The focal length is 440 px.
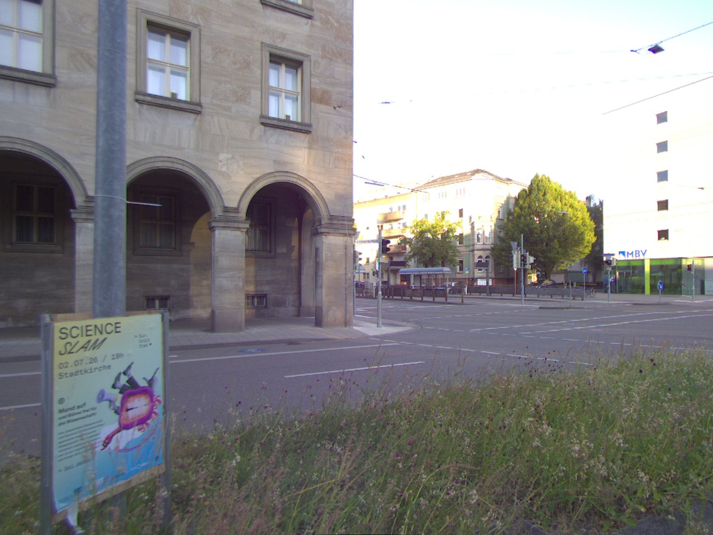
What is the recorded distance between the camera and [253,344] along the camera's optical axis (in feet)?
39.2

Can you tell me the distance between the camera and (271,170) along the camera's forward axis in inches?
572

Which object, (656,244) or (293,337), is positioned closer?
(293,337)

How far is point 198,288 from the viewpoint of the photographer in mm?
16667

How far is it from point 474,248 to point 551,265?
12594mm

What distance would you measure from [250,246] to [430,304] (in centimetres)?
1360

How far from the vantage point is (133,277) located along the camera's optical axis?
15646mm

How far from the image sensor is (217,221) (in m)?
13.6

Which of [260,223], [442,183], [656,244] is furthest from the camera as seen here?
[442,183]

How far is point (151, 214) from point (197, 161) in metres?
4.09

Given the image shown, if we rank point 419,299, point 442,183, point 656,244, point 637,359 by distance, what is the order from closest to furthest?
point 637,359, point 419,299, point 656,244, point 442,183

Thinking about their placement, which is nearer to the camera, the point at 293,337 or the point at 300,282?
the point at 293,337

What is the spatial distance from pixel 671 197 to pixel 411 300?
124 ft

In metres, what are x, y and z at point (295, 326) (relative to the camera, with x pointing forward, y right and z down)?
(14.69, -2.04, 1.88)

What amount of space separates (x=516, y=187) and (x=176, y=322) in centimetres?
6331

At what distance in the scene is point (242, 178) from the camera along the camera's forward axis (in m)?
14.1

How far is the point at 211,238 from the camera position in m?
13.9

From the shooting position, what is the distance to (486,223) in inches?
2528

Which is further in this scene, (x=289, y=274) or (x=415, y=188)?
(x=415, y=188)

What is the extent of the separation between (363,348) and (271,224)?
29.4 ft

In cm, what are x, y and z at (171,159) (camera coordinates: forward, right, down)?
(1305, -542, -303)

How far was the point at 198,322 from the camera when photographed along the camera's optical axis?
15054mm

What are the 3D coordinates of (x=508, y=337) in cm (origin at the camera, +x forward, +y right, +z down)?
(1260, 441, 194)
